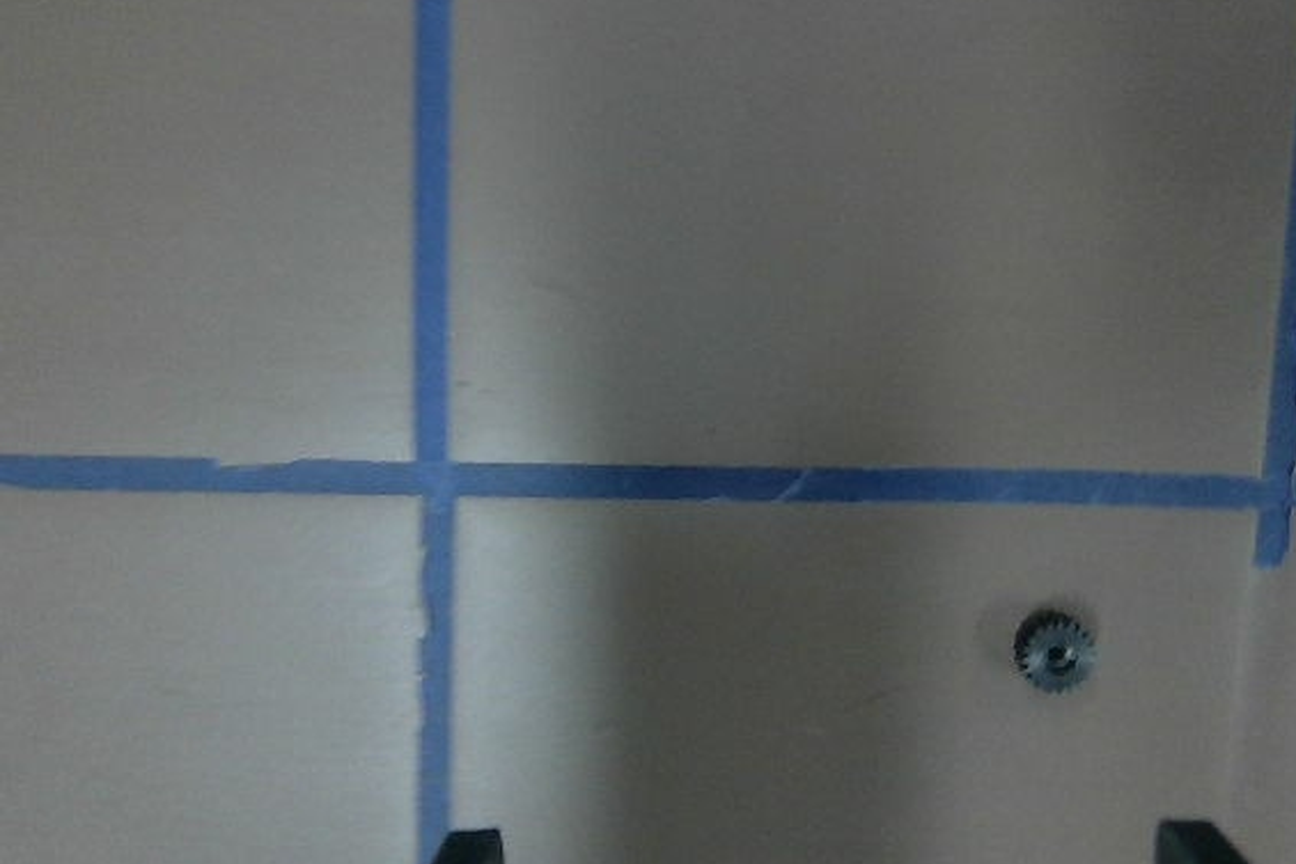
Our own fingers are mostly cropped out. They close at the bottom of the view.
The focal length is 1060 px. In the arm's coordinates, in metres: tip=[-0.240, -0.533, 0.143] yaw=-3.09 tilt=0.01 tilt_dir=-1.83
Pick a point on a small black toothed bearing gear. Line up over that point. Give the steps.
Small black toothed bearing gear: pixel (1051, 642)
Spot straight below the gripper: (785, 608)
Offset right in the picture ≈ 0.078 m
Offset up in the picture ≈ -0.011 m
Picture right, in the arm's axes = (cos(yaw), sin(yaw)) = (cos(-3.09), sin(-3.09)) = (-0.999, -0.052)
Picture up, in the arm's axes = (-sin(yaw), cos(yaw)) = (0.052, -0.999)
Move = offset right × picture right + offset up × picture up = 0.078 × (-0.999, -0.052) + (-0.011) × (0.052, -0.999) = (-0.078, 0.007) m
Goal = tip + move = (-0.240, -0.533) + (-0.078, 0.007) = (-0.318, -0.526) m
Length of the move = √((-0.078)² + 0.007²) = 0.078 m
Lined up before the move (within 0.02 m)? 0.078 ≥ 0.02, so no
